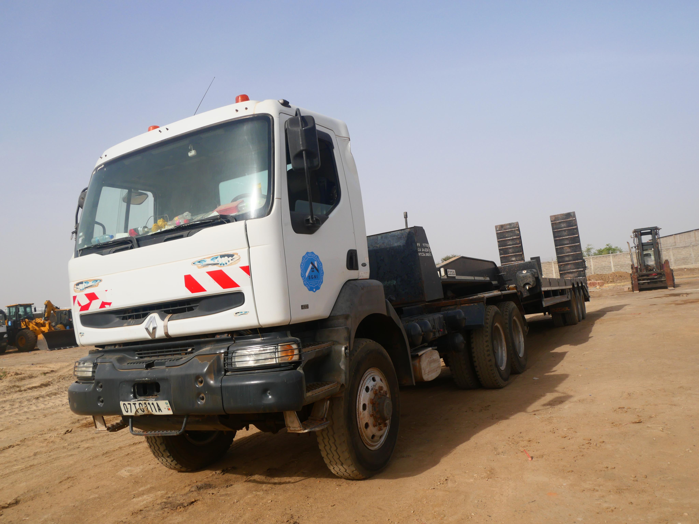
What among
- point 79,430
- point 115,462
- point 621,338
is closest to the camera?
point 115,462

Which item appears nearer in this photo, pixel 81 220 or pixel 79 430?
pixel 81 220

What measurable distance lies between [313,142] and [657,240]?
25.3m

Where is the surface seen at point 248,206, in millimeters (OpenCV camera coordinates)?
(-695, -384, 3367)

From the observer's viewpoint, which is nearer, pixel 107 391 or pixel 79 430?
pixel 107 391

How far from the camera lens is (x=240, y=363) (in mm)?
3145

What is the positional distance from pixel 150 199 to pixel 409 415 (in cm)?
371

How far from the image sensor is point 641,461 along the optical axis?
359cm

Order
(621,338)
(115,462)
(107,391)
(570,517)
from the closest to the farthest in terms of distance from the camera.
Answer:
1. (570,517)
2. (107,391)
3. (115,462)
4. (621,338)

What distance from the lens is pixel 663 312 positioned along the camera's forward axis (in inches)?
482

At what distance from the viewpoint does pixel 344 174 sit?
4.25m

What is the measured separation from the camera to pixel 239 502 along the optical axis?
363 cm

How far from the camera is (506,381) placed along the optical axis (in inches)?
269

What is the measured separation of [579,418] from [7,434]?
24.6 ft

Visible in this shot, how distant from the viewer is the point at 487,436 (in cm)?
454

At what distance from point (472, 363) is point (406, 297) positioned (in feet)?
4.93

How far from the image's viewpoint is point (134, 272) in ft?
11.7

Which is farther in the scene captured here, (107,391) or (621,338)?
(621,338)

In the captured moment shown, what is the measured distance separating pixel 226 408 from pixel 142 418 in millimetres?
920

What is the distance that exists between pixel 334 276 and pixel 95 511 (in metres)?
2.58

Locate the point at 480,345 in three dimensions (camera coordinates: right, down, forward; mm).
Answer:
(1709, 1088, 6363)

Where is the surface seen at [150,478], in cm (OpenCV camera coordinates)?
(-179, 195, 441)

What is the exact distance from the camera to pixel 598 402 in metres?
5.16
